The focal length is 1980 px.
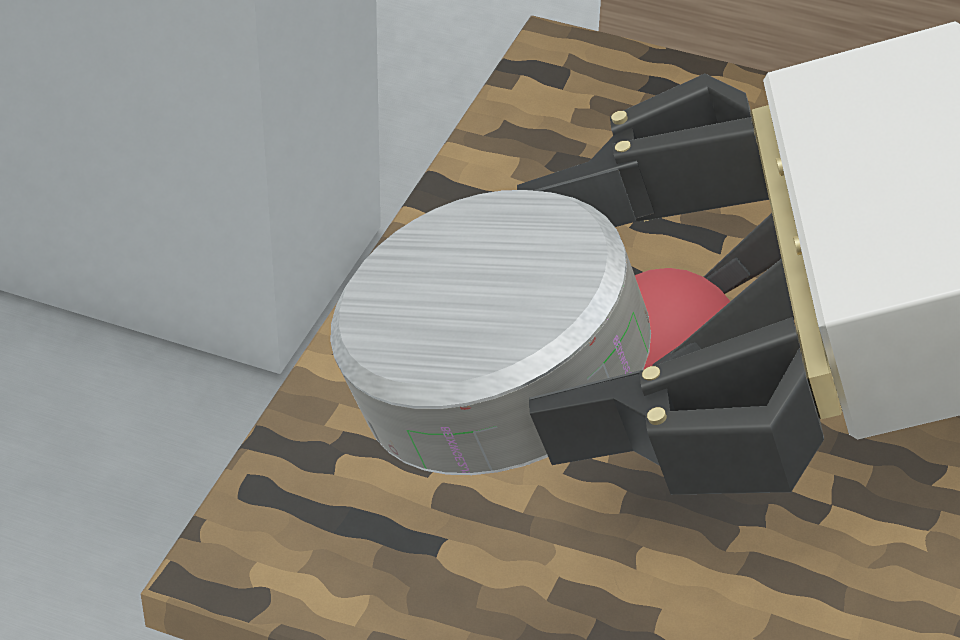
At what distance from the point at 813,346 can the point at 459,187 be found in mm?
702

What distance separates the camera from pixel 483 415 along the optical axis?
514mm

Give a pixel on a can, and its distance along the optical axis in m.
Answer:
(486, 326), 0.525 m

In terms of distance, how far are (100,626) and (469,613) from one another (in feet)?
2.976

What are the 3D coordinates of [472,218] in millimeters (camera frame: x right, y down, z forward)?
(-2, -29, 561)

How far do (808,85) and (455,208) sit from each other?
0.345 ft

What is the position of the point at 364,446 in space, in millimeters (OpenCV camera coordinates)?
(-60, 66, 1028)

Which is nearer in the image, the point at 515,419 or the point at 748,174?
the point at 515,419

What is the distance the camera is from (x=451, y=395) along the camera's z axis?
51.2 centimetres

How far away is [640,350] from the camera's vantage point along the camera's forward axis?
537 mm

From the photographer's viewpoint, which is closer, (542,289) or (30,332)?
(542,289)

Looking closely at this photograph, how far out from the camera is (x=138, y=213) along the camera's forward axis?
6.368 ft

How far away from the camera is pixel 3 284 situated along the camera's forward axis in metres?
2.093

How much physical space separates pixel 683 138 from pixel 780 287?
0.246 meters

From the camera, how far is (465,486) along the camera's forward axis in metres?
1.008

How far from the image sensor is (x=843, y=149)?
52.6 cm

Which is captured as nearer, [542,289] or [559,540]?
[542,289]

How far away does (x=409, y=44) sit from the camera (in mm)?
2453
